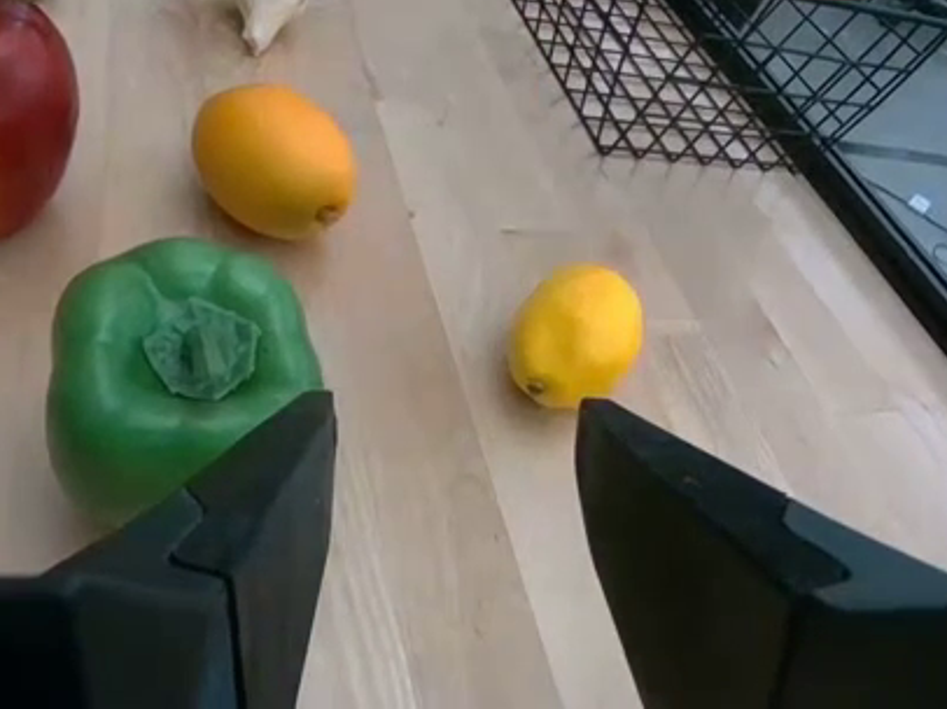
For a two-finger grasp, how wide is the lemon located at [579, 323]?
[a] 3 centimeters
[b] 2 centimeters
[c] 5 centimeters
c
Compare the depth of the lemon located at [579, 323] and the green pepper located at [185, 357]; which is closer to the camera?
[a] the green pepper
[b] the lemon
a
